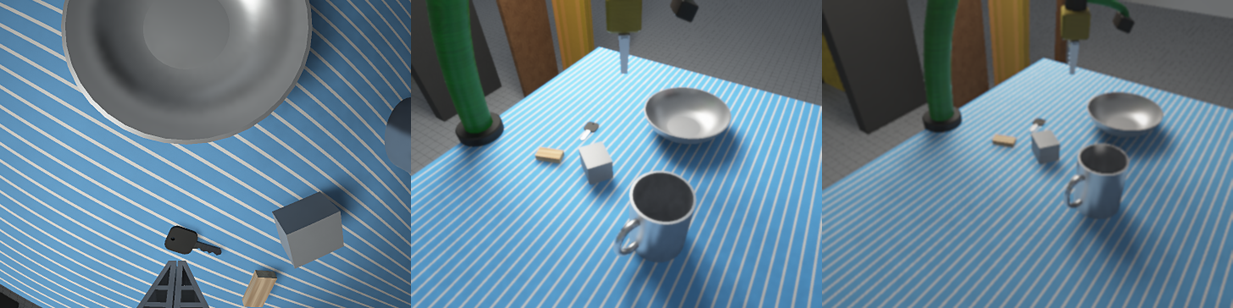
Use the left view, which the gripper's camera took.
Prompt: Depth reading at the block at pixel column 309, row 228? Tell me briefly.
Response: 21 cm from the camera.

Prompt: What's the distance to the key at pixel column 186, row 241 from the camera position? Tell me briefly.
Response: Somewhere near 25 cm.

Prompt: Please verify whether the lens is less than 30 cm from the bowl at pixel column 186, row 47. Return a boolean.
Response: true

